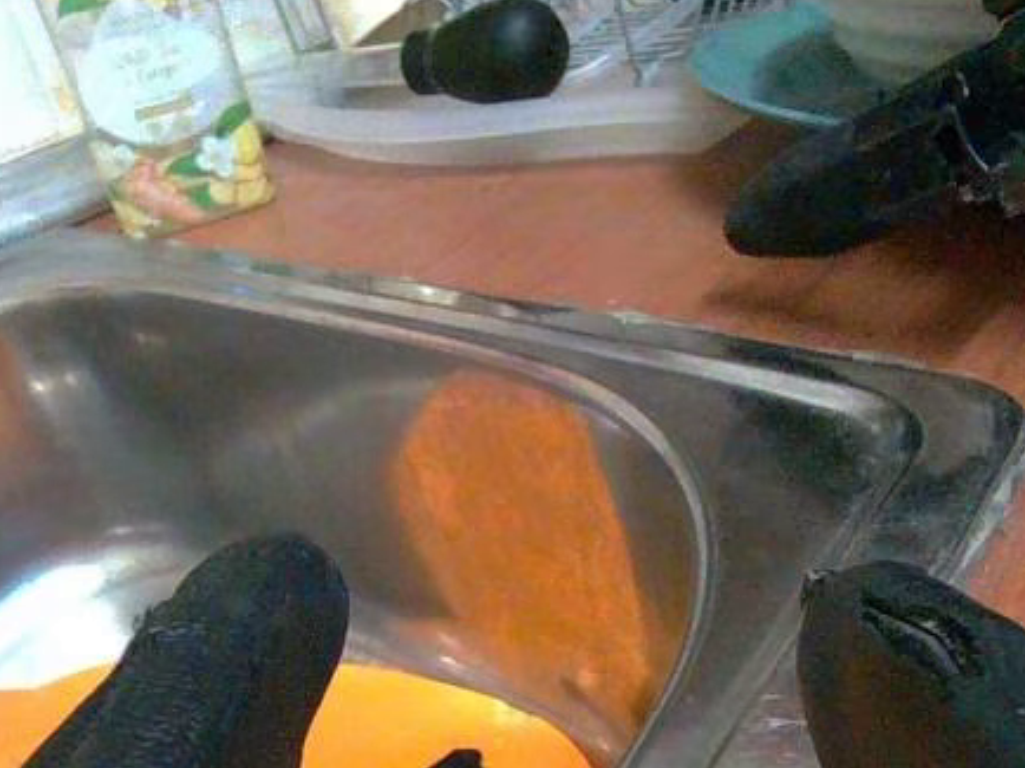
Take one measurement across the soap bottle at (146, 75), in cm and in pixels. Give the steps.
Real span: about 6.7 cm
Edges: (79, 97), (227, 50)
Span in pixels = sqrt((227 - 79)^2 + (97 - 50)^2) = 155 px
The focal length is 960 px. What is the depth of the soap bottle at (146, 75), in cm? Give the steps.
Distance = focal length * real span / span in pixels = 960 * 6.7 / 155 = 41.5 cm
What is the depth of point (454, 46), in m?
0.417
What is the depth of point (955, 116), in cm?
21.4
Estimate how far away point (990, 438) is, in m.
0.209
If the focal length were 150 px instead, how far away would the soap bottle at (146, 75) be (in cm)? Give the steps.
Distance = focal length * real span / span in pixels = 150 * 6.7 / 155 = 6.5 cm
